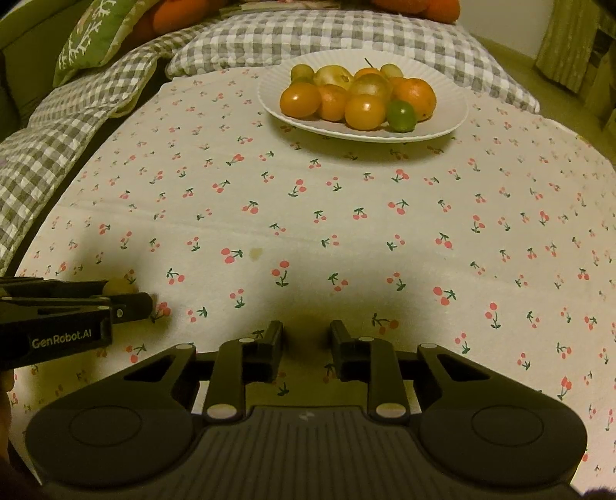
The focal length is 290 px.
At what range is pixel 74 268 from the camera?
211 mm

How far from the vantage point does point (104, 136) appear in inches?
12.76

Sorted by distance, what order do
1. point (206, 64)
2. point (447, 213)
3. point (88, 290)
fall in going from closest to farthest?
point (88, 290) < point (447, 213) < point (206, 64)

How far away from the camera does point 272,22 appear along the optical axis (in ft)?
1.093

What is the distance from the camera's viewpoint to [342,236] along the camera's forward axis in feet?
0.659

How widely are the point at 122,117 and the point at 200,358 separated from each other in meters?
0.445

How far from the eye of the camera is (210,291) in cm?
18.8

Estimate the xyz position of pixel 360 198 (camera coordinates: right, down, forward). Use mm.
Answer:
(42, -49, 216)

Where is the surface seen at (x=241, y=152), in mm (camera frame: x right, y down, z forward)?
(-61, -106, 259)

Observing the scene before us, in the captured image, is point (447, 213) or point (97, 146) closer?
point (447, 213)

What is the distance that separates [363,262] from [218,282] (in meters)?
0.100

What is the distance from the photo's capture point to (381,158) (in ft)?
0.778

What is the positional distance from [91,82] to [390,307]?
643mm

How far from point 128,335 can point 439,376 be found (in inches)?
7.83

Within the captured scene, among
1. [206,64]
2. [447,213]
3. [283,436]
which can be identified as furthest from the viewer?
[206,64]

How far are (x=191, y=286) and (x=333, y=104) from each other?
0.189 meters

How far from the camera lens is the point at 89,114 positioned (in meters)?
0.293

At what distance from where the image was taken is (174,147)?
27.9 cm

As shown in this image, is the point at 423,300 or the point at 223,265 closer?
the point at 423,300

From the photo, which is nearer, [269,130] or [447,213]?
[447,213]

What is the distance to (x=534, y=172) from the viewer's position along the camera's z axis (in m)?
0.228

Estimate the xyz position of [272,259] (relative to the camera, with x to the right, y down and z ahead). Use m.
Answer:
(-0.023, -0.002, 0.197)

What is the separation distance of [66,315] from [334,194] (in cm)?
19.6
